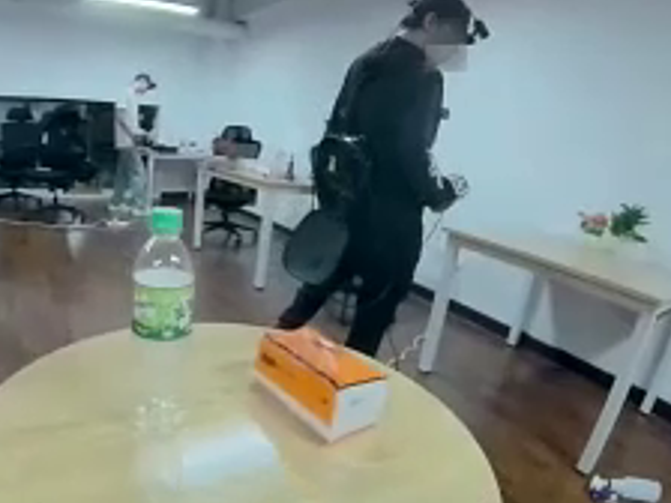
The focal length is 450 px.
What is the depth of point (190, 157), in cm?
550.5
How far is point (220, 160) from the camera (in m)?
3.801
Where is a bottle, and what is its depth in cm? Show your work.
Position in the image: (166, 276)
Edge pixels: (163, 208), (163, 339)
Size in pixels = 339 - 208 = 131 px
Actual size ≈ 12.6 cm
Distance = focal length * actual size / size in pixels = 450 * 12.6 / 131 = 43.3 cm
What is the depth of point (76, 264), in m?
3.291
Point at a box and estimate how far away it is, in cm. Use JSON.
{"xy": [319, 384], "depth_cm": 49.4}
